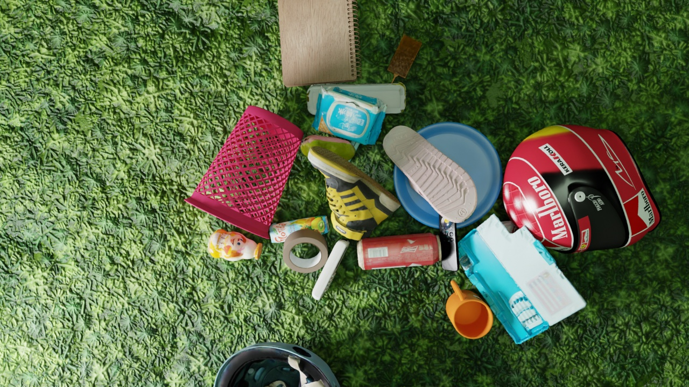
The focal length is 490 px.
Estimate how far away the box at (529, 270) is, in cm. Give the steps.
Edge pixels: (482, 223), (555, 324)
True size across the view ≈ 23.9 cm
Size in the image = sqrt((555 - 482)^2 + (324 - 223)^2) = 125 px
Depth = focal length * true size / size in the image = 490 * 23.9 / 125 = 93.7 cm
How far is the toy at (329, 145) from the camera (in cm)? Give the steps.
Edge pixels: (300, 144), (355, 150)
True size across the view ≈ 11.3 cm
Size in the image = sqrt((355 - 300)^2 + (150 - 144)^2) = 55 px
Depth = focal length * true size / size in the image = 490 * 11.3 / 55 = 100.7 cm
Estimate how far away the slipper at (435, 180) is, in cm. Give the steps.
Edge pixels: (389, 130), (472, 213)
True size across the view ≈ 23.6 cm
Size in the image = sqrt((472 - 389)^2 + (213 - 130)^2) = 117 px
Depth = focal length * true size / size in the image = 490 * 23.6 / 117 = 98.8 cm
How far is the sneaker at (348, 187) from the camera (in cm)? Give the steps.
Edge pixels: (309, 150), (390, 214)
True size across the view ≈ 20.8 cm
Size in the image = sqrt((390 - 309)^2 + (214 - 150)^2) = 103 px
Depth = focal length * true size / size in the image = 490 * 20.8 / 103 = 99.0 cm
